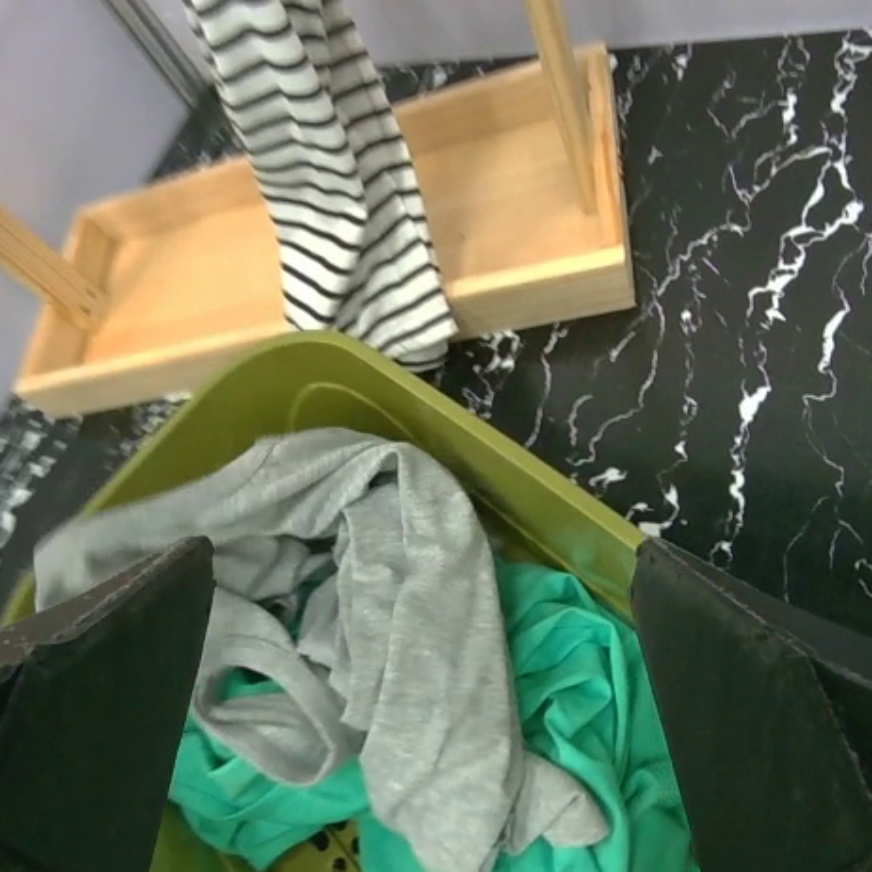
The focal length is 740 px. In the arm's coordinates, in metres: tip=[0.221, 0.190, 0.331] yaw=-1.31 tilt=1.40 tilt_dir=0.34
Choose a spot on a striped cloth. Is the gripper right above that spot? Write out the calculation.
Striped cloth: at (292, 70)
Spot straight below the gripper: (622, 738)
Error right in the image: about -0.103 m
Error up in the image: about 0.321 m
Image right, in the arm's axes = (cos(yaw), sin(yaw)) = (cos(-1.31), sin(-1.31)) = (0.258, -0.966)
Image up, in the arm's axes = (-sin(yaw), cos(yaw)) = (0.966, 0.258)
Move = error right * image right + error up * image up = -0.103 * (0.258, -0.966) + 0.321 * (0.966, 0.258) = (0.284, 0.182) m
Goal = tip + move = (0.221, 0.190) + (0.284, 0.182) = (0.505, 0.372) m
Distance to move = sqrt(0.284^2 + 0.182^2) = 0.337 m
Lined up (within 0.02 m)? 0.337 >= 0.02, so no
